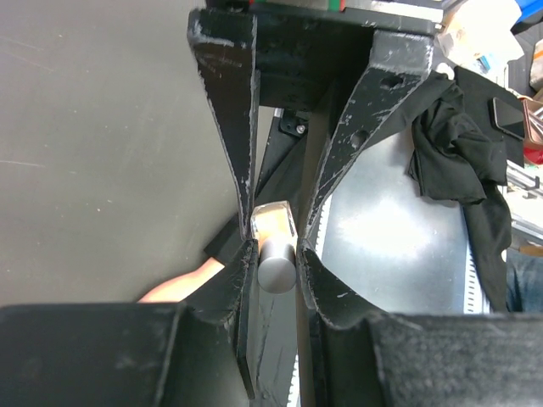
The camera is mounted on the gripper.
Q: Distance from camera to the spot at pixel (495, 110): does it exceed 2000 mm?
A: no
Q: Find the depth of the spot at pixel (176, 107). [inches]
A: about 18.4 in
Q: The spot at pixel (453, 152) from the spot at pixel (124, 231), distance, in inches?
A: about 23.4 in
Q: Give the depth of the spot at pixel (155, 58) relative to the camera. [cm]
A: about 46.8 cm
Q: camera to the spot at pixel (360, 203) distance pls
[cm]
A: about 57.7 cm
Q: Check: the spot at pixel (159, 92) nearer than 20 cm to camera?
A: no
